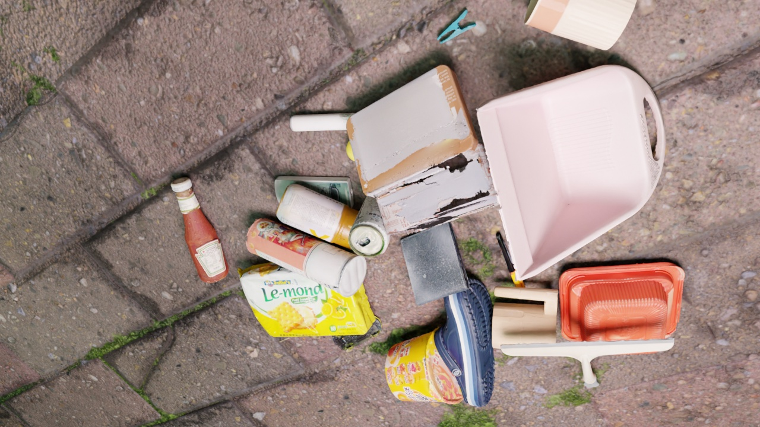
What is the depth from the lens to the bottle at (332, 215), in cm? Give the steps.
Opposite edges: (279, 201), (388, 241)
Physical size across the line of sight ≈ 19.0 cm
Size in pixels = √((388 - 279)² + (241 - 201)²) = 116 px
Focal length ≈ 540 px
Distance = focal length × physical size / size in pixels = 540 × 19.0 / 116 = 88.4 cm
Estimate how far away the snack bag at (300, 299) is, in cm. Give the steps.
Opposite edges: (246, 299), (368, 299)
Physical size across the line of sight ≈ 22.8 cm
Size in pixels = 368 - 246 = 122 px
Distance = focal length × physical size / size in pixels = 540 × 22.8 / 122 = 100.9 cm
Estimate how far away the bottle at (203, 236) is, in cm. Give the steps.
Opposite edges: (178, 178), (218, 281)
Physical size across the line of sight ≈ 20.4 cm
Size in pixels = √((218 - 178)² + (281 - 178)²) = 110 px
Distance = focal length × physical size / size in pixels = 540 × 20.4 / 110 = 100.1 cm
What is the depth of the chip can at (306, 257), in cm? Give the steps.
Opposite edges: (247, 233), (363, 280)
Physical size across the line of sight ≈ 21.4 cm
Size in pixels = √((363 - 247)² + (280 - 233)²) = 125 px
Distance = focal length × physical size / size in pixels = 540 × 21.4 / 125 = 92.4 cm
